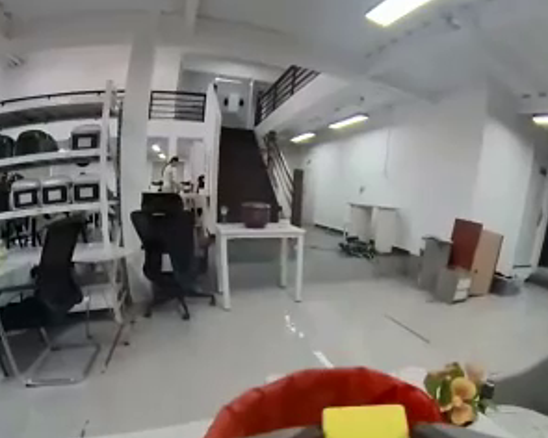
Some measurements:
The camera sees point (208,338) at a depth of 7 feet.
For point (376,394) versus point (437,103), the deeper object is point (437,103).
From the viewpoint of this photo, point (521,97) is 9 feet away.
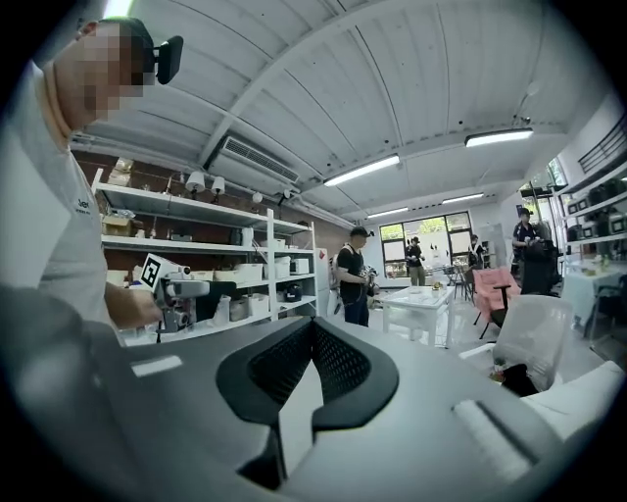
The camera sees point (273,140) at a depth of 5 feet.
For point (246,213) versus point (379,260), the deeper object is point (379,260).
From the viewpoint of this photo, point (402,124) is 5 feet away.
